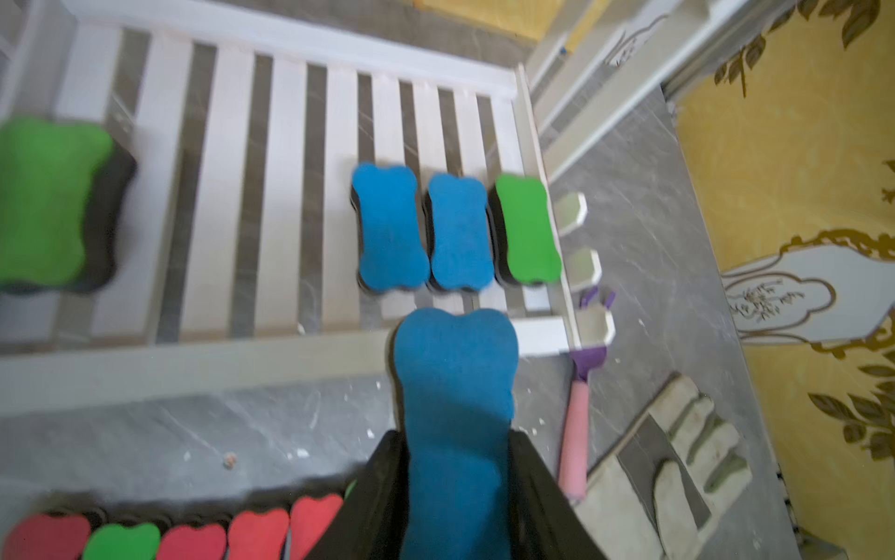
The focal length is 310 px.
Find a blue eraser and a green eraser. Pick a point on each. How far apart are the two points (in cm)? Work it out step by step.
Blue eraser: pixel (393, 259), depth: about 17.0 cm
Green eraser: pixel (529, 263), depth: about 19.6 cm
Difference in the image plane: about 8.1 cm
Depth difference = 19.6 - 17.0 = 2.6 cm
Distance = sqrt(difference in the image plane^2 + depth difference^2) = sqrt(8.1^2 + 2.6^2) = 8.5 cm
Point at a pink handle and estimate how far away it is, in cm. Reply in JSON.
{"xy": [573, 458], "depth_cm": 31.2}
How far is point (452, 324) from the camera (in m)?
0.10
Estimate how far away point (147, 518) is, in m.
0.22
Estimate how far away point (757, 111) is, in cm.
51.3
